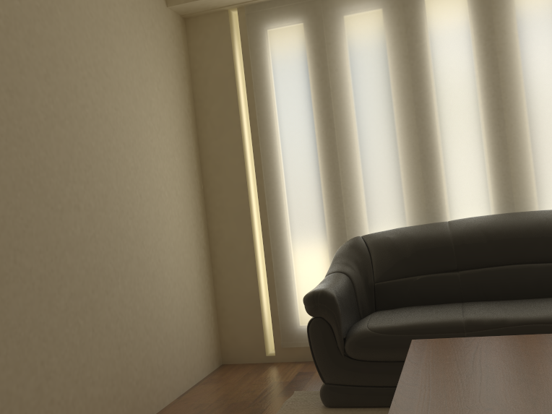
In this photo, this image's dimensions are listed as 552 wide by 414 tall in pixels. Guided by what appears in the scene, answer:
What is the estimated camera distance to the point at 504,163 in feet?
13.7

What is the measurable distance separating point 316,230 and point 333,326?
116cm

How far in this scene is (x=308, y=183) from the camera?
14.8 feet

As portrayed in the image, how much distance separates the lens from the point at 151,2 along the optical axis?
13.9 feet

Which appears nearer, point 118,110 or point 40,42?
point 40,42

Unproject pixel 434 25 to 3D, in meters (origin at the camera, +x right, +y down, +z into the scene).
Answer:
(1.05, -1.20, 4.25)

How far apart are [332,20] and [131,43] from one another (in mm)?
1413

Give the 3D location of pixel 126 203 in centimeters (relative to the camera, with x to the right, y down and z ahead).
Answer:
(-86, -2, 365)

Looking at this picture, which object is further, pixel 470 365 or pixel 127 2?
pixel 127 2

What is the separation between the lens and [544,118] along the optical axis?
4089 mm

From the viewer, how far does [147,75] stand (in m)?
4.08

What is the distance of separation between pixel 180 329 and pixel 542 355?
7.93ft

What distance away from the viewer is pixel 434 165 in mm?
4285

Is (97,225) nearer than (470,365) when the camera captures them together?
No

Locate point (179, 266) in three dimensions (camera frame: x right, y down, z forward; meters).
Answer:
(-0.64, 0.39, 4.24)

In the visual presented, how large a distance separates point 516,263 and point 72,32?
2.79 meters

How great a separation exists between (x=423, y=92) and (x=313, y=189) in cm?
99

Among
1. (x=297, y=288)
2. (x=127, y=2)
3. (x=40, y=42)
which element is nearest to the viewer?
(x=40, y=42)

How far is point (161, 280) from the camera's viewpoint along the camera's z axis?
13.0 feet

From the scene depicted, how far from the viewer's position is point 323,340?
3.48m

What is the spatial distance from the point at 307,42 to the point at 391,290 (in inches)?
71.5

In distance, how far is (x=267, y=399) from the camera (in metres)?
3.79

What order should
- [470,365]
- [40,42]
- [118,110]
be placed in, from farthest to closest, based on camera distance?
[118,110], [40,42], [470,365]
